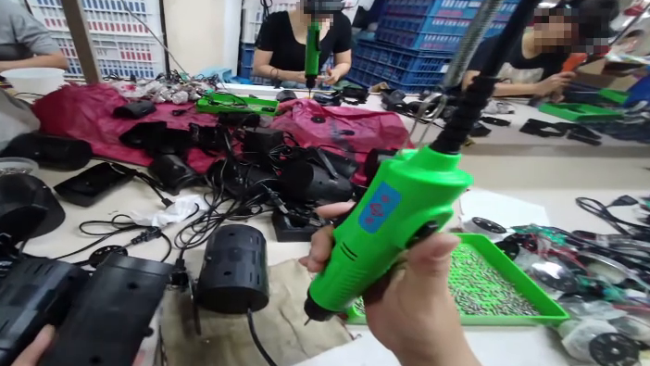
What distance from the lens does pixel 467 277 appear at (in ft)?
1.518

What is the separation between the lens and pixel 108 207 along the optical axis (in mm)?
398

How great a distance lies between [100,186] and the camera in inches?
16.46

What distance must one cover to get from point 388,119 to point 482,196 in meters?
0.377

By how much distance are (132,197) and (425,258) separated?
1.496ft

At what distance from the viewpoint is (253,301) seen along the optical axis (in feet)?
0.982

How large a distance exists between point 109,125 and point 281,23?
38.46 inches

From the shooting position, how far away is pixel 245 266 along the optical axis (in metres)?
0.294

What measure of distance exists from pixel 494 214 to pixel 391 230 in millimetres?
558

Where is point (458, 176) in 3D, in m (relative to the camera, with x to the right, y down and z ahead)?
(0.058, -0.004, 0.152)

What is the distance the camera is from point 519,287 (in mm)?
464

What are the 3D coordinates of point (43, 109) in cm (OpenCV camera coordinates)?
(-60.4, -21.1, 49.3)

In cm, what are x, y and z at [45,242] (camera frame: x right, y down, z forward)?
(-36.7, 10.8, 31.0)

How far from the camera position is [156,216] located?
359 mm

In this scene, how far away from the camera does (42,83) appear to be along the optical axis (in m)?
0.696

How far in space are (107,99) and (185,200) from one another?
0.590 meters

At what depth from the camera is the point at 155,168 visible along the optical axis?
49.6 centimetres
